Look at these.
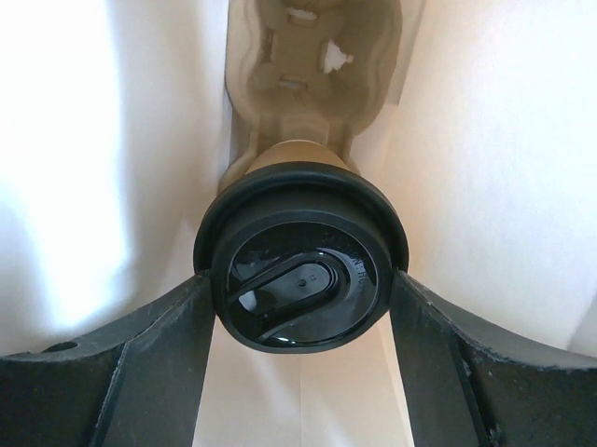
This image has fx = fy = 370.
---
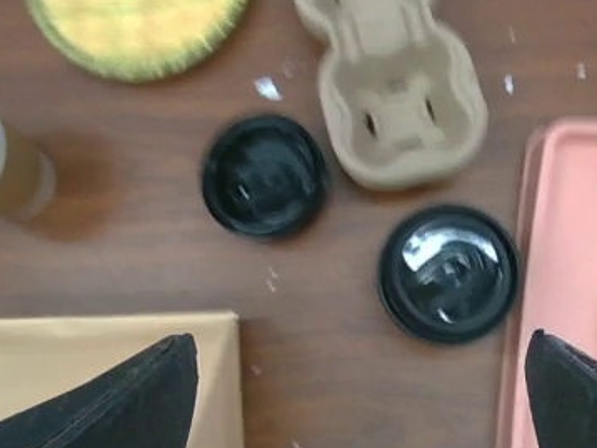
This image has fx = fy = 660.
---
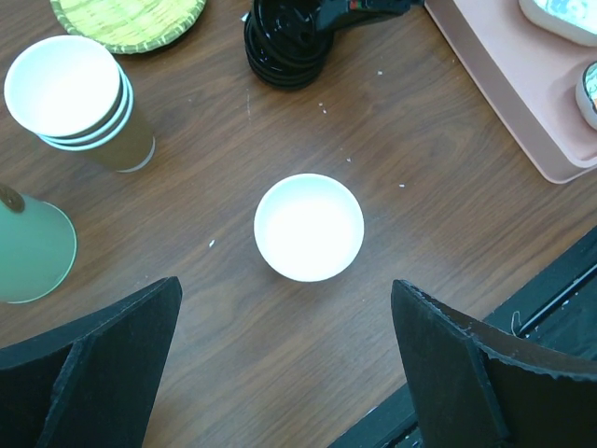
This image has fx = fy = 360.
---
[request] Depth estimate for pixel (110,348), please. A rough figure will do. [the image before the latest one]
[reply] Approx. 44 centimetres
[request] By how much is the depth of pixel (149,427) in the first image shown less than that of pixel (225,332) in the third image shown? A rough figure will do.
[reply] 28 centimetres
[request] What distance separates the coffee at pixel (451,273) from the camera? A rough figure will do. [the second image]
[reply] Approx. 38 centimetres
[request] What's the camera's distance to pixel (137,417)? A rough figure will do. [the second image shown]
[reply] Approx. 11 centimetres
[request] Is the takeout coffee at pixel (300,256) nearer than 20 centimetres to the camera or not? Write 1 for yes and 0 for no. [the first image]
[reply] 1
